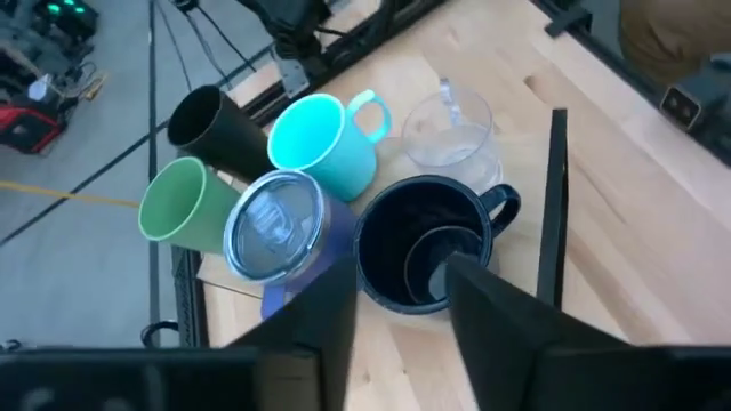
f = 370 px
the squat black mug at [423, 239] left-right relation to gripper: Right.
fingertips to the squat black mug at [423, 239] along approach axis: 8.0 inches.
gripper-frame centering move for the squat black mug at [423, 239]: Right: 1.5 inches, then down: 3.2 inches.
